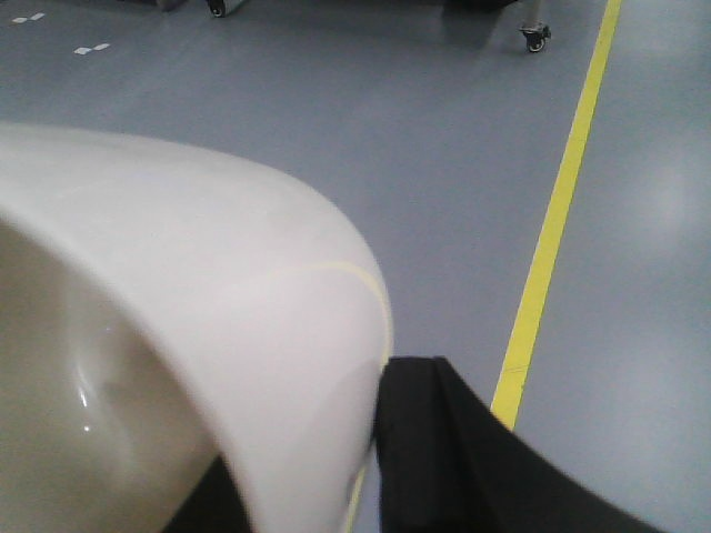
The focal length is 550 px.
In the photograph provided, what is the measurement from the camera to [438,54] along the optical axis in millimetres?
2142

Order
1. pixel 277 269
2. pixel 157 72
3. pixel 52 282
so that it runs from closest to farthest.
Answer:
pixel 277 269
pixel 52 282
pixel 157 72

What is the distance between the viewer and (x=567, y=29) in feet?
7.235

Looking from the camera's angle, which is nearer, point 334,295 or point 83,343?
point 334,295

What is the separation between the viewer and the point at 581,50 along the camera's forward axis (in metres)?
2.095

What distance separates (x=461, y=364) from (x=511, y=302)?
219 mm

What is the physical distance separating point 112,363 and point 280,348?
9.2 centimetres

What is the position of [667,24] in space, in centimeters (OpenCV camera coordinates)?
(121.5, -87.8, 218.6)

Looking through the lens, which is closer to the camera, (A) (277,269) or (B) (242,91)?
(A) (277,269)

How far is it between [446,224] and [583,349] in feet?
1.582

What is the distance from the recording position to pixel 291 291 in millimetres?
101

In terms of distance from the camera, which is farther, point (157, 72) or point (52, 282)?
point (157, 72)

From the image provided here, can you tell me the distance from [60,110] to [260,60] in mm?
764

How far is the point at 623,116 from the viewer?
1.803 metres

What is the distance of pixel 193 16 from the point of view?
2.506m

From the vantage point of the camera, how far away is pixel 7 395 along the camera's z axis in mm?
153

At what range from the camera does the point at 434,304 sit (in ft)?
4.412

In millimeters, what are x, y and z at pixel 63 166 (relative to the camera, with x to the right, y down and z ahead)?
(-49, -14, 92)

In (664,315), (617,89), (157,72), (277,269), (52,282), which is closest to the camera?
(277,269)

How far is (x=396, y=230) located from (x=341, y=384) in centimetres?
142.8

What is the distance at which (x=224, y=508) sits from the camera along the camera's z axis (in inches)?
3.16

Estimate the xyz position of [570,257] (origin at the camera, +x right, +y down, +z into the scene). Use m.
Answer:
(0.546, 0.022, 1.420)

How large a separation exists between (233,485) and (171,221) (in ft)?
0.141
